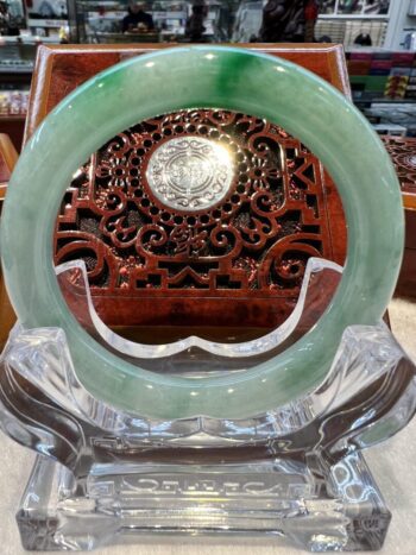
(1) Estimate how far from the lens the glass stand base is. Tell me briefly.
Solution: Maybe 162 mm.
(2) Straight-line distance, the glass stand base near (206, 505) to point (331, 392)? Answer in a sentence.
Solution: I get 35 mm.
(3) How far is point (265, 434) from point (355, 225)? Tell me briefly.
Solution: Just about 49 mm.
